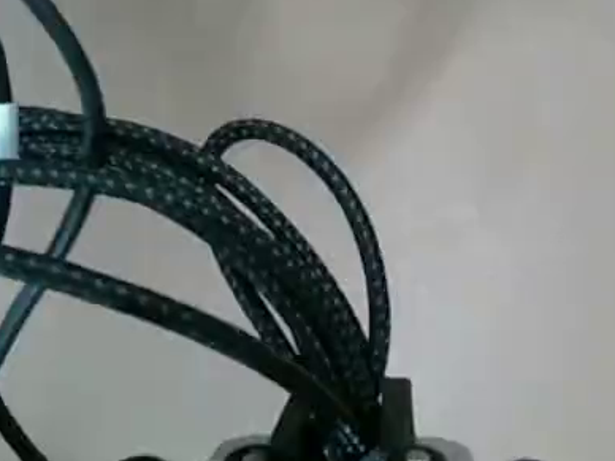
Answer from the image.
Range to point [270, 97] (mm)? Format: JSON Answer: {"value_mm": 338}
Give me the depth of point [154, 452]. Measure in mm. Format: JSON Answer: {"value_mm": 442}
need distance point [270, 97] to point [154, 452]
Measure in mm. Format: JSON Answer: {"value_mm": 262}
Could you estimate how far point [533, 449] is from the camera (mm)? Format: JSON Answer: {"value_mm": 374}
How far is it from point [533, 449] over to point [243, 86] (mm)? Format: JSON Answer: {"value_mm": 280}
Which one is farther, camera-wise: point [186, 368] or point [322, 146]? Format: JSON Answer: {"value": "point [186, 368]"}
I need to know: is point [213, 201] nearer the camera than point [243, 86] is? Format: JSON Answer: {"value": true}
